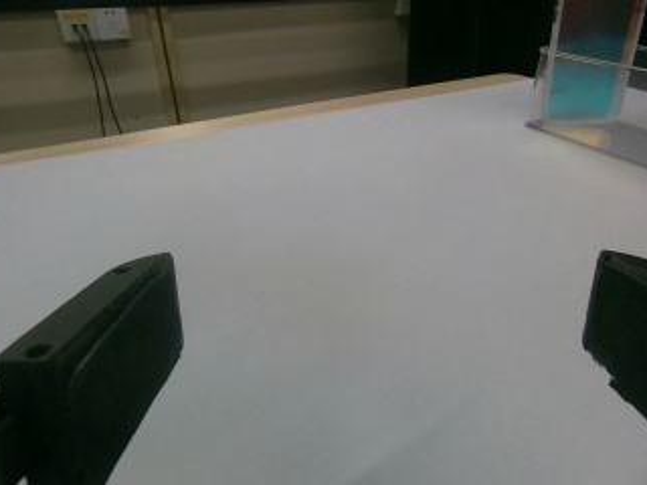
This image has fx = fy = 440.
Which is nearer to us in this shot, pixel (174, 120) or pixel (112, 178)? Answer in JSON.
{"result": "pixel (112, 178)"}
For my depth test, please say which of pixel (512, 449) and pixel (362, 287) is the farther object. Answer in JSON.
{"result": "pixel (362, 287)"}
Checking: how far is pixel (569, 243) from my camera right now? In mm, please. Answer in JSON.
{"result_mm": 264}
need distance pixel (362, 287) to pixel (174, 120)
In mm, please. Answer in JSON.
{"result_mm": 1434}
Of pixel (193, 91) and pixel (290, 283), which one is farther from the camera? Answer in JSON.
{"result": "pixel (193, 91)"}
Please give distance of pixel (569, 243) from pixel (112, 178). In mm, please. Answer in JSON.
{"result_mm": 321}
